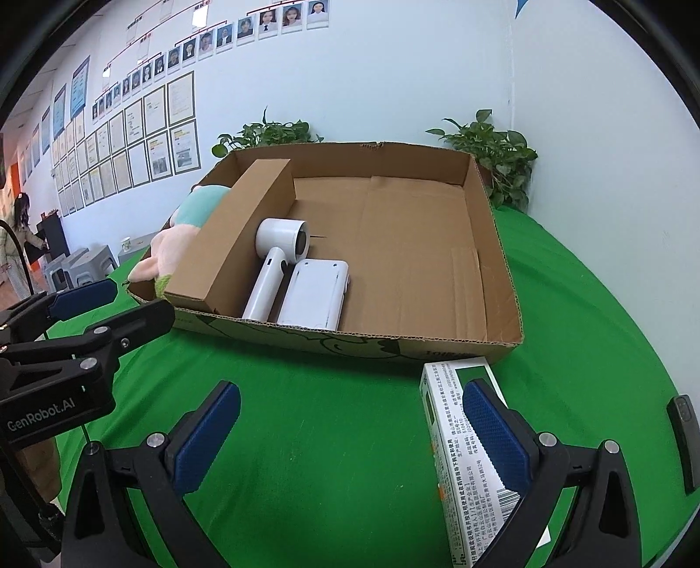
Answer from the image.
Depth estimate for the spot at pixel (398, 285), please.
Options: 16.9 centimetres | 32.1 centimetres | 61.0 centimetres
32.1 centimetres
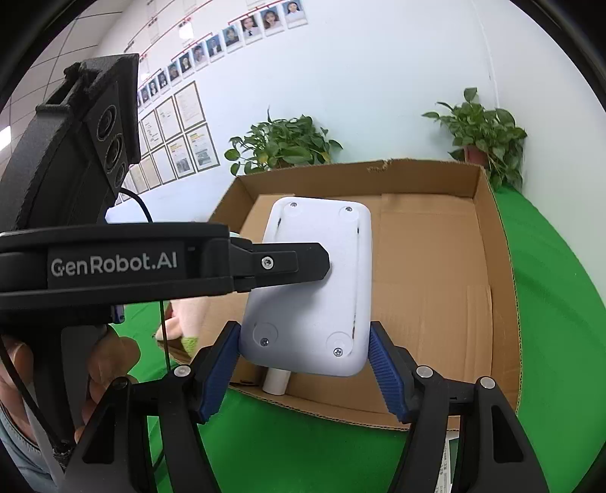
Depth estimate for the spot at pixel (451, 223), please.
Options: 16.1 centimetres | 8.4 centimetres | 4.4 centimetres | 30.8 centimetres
30.8 centimetres
